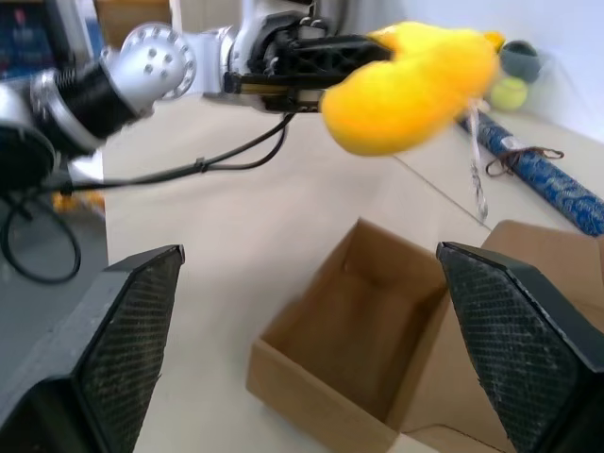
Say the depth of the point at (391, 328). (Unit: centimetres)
Roughly 28.5 centimetres.
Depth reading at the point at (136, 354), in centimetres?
Roughly 7.2 centimetres.
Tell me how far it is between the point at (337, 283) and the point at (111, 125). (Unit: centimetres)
Roughly 21.3 centimetres.
